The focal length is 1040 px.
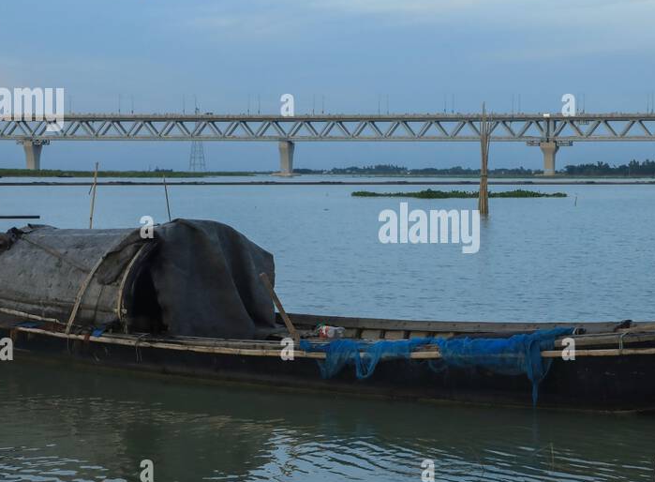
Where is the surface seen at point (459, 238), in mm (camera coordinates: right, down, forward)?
(6859, -124, 53771)

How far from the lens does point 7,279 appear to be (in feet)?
56.6

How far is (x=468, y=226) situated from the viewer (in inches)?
2482

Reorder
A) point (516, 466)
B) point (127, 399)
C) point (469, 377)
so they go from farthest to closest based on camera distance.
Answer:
point (127, 399) > point (469, 377) > point (516, 466)

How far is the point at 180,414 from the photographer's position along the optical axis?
45.7 feet

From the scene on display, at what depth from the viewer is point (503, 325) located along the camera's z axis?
13.9m

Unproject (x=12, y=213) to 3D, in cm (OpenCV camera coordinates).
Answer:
(-2142, -185, 7384)

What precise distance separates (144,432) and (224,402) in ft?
5.26

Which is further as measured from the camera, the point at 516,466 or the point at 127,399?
the point at 127,399

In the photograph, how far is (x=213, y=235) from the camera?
50.2ft

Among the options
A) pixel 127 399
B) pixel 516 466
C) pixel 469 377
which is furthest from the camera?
pixel 127 399

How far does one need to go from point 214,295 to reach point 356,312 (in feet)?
29.5

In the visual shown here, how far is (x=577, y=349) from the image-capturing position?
38.1ft

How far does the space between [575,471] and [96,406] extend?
23.3ft

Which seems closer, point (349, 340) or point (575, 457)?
point (575, 457)

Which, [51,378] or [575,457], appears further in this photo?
[51,378]

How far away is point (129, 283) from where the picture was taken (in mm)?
14962

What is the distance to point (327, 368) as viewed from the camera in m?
13.3

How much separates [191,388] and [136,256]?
6.71 ft

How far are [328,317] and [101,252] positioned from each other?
3.48 metres

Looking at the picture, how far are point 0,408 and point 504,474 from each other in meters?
7.58

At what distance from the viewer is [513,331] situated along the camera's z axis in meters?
13.6

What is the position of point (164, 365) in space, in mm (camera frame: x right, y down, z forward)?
(-2279, 1751, 14896)
